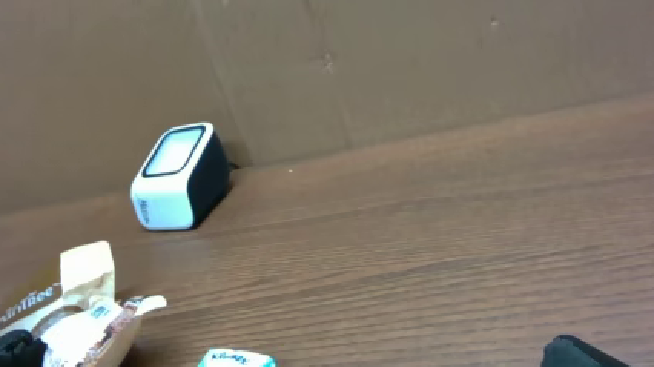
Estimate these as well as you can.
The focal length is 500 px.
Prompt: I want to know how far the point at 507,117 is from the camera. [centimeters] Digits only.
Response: 59.8

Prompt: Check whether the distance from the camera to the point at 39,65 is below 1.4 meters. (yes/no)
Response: Yes

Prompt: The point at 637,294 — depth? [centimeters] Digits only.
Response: 32.3

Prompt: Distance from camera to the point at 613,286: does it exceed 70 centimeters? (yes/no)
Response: No

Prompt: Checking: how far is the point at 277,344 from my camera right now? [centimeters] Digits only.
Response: 37.5

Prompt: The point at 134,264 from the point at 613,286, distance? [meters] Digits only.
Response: 0.460

